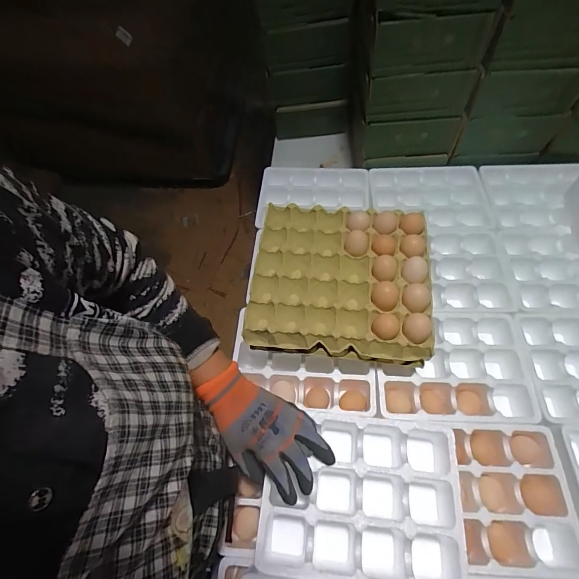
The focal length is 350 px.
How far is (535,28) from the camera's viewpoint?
608mm

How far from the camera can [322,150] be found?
0.98m

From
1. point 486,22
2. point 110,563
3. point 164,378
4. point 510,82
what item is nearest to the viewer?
point 110,563

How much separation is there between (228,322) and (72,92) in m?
1.13

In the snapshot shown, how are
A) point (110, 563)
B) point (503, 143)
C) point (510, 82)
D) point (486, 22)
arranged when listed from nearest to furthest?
point (110, 563), point (486, 22), point (510, 82), point (503, 143)

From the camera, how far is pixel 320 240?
64.9 cm

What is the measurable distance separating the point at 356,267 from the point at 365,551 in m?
0.41

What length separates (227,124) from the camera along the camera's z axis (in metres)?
1.75

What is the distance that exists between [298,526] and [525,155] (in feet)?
2.84

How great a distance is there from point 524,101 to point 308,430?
0.75m

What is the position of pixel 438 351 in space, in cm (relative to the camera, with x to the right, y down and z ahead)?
(25.5, 10.5, 60.4)

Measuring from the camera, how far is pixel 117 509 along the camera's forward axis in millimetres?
227

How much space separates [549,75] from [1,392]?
91.8 cm

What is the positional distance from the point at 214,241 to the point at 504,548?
1546 mm

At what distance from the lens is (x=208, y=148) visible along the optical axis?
170.2 cm

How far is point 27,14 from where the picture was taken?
123.0 centimetres

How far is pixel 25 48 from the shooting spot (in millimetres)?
1312

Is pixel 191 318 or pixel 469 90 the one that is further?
pixel 469 90

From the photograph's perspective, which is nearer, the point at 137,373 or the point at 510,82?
the point at 137,373

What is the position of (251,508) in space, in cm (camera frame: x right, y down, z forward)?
(-5.7, 32.9, 53.1)

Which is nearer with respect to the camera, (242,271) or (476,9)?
(476,9)

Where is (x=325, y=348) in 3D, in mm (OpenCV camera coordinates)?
(56, 92, 558)

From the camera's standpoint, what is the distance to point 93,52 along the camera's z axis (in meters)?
1.33
